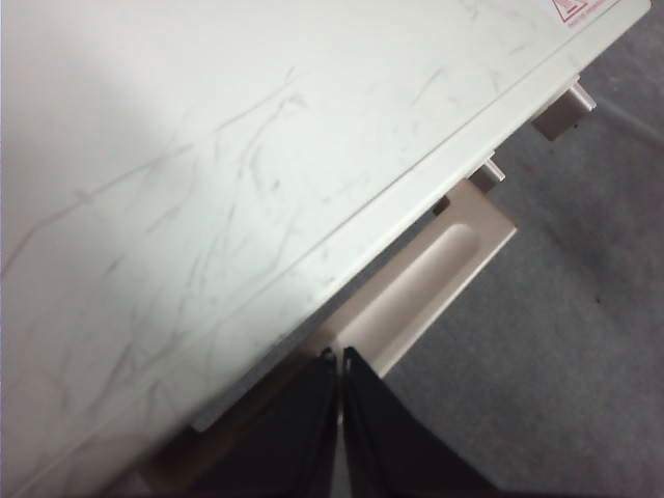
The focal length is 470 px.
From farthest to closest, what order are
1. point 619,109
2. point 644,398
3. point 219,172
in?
point 619,109, point 644,398, point 219,172

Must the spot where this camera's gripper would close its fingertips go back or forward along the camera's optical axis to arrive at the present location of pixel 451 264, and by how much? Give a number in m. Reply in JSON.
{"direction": "forward", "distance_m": 0.027}

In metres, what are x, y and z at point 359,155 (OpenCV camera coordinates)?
(0.006, -0.028, 0.139)

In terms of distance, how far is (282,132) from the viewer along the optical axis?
0.133 m

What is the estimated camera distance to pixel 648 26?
23.48 inches

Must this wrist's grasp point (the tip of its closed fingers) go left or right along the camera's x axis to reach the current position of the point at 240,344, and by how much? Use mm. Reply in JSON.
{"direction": "left", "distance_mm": 24}

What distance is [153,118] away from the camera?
123mm

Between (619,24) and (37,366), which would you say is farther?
(619,24)

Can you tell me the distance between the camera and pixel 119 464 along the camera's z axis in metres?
0.096

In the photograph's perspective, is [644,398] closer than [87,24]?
No

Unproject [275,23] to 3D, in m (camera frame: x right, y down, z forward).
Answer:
(-0.020, -0.070, 0.146)

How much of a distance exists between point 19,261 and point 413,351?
28.3 cm

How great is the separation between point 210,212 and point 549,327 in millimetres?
346

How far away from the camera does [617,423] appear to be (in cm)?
37.5

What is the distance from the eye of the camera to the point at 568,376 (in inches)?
14.83

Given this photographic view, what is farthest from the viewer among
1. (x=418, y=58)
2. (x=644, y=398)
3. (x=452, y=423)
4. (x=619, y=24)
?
(x=644, y=398)

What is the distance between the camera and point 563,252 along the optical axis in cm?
42.1

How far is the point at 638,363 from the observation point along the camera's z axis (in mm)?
401

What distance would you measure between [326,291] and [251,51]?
0.075 metres

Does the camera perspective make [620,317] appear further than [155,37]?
Yes

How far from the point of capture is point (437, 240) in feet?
0.500

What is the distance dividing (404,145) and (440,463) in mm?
98

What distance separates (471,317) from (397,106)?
0.845 feet

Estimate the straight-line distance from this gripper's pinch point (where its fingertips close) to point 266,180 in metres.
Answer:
0.053

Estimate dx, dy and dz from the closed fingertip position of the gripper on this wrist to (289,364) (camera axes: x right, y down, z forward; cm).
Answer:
(-1.4, 0.1, 0.1)

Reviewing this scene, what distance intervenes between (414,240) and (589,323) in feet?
1.052

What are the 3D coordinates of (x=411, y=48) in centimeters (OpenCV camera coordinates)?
(2.4, -6.8, 16.0)
